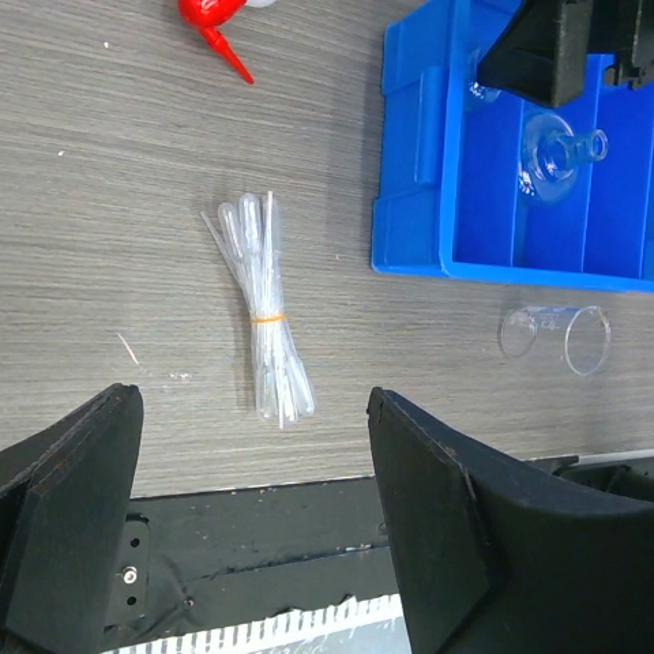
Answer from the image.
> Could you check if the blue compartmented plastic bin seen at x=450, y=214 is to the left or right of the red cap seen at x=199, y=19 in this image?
right
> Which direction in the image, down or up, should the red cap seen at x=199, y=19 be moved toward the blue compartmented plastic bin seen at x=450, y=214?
down
